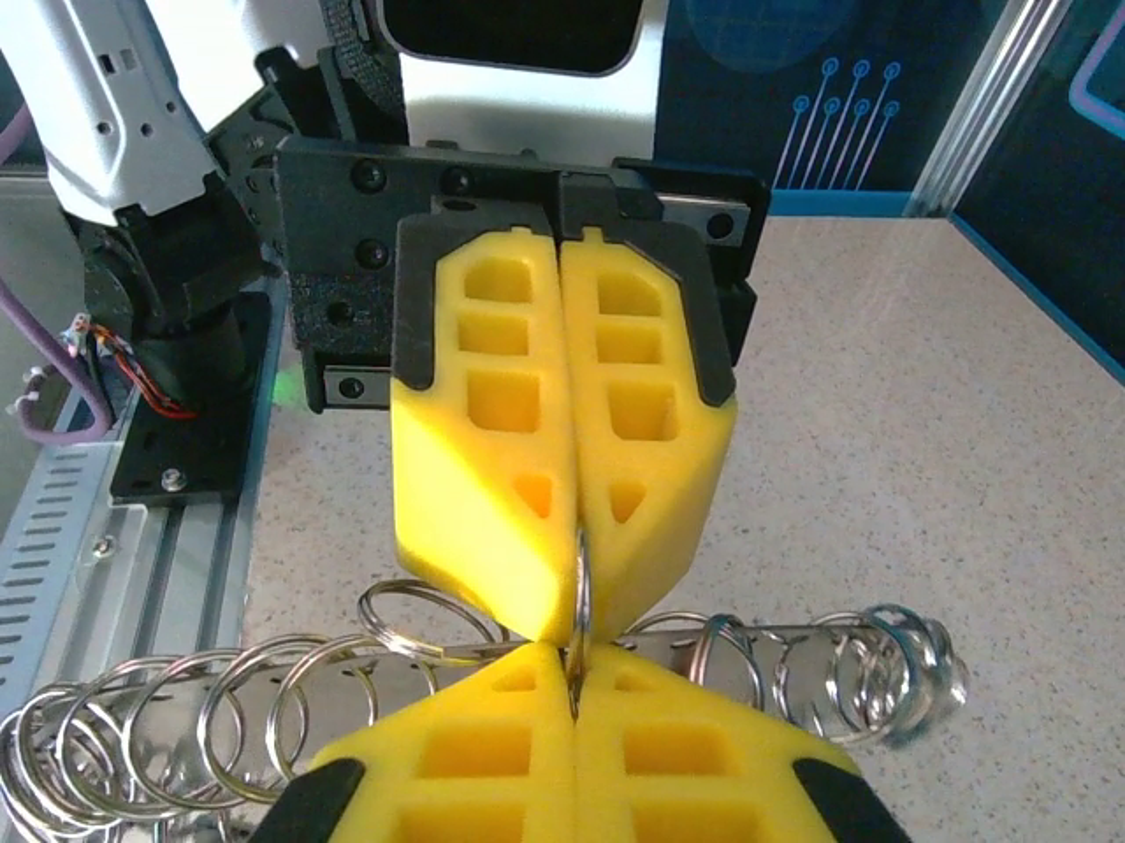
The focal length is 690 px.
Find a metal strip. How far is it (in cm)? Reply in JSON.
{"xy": [955, 165], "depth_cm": 80.4}
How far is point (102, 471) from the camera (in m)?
0.41
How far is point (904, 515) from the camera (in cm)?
46.4
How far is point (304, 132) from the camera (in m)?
0.22
